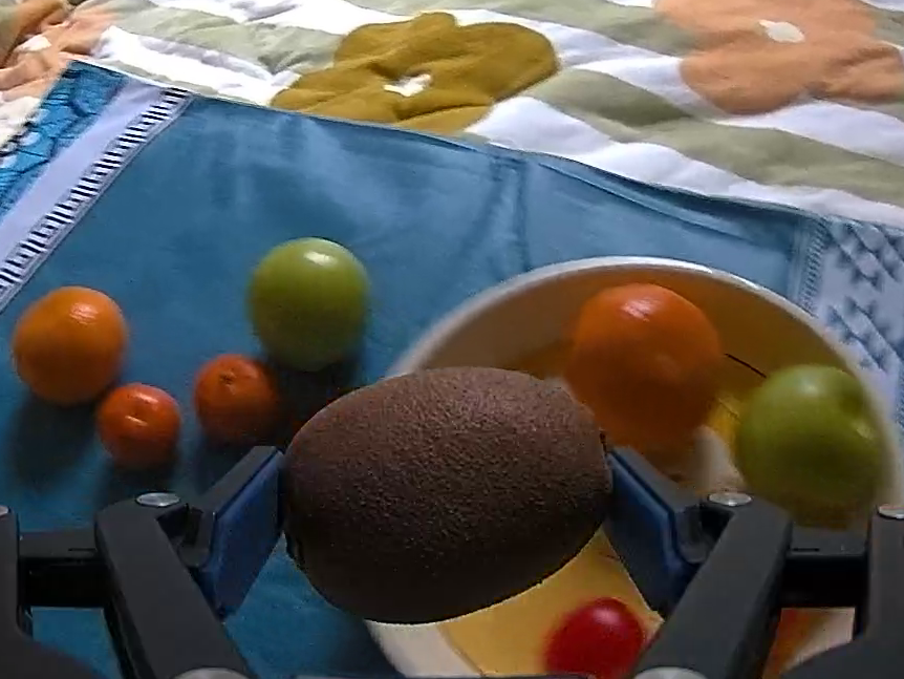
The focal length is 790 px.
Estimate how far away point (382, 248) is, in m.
0.40
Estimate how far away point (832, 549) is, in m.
0.09
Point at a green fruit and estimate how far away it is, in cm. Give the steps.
Pixel: (307, 297)
Opposite edges: (301, 369), (313, 238)
Span in the image = sqrt((313 - 301)^2 + (369 - 238)^2) = 132 px
Actual span: about 5.6 cm
Depth = focal length * actual span / span in the image = 790 * 5.6 / 132 = 33.5 cm
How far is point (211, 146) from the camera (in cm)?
47.6
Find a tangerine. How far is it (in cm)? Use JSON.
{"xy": [73, 335], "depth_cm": 33.3}
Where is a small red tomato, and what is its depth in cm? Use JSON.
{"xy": [598, 638], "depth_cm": 22.9}
